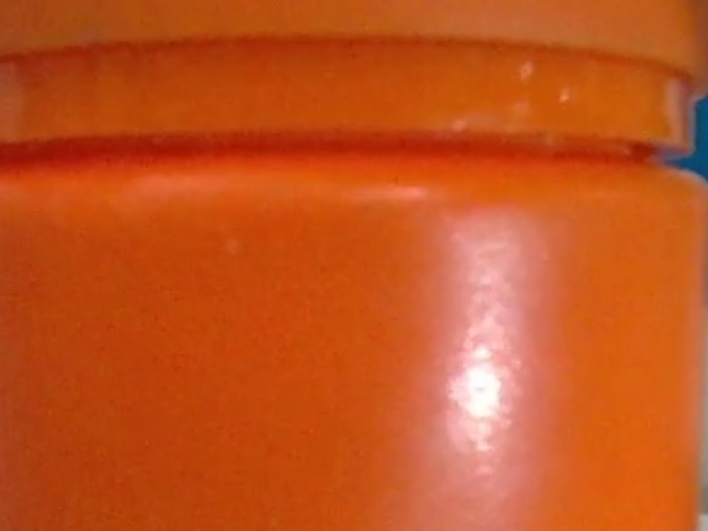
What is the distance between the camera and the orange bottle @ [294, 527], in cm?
4.8 cm

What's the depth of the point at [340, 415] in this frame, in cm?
4.8 cm

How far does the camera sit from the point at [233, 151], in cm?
5.1 cm

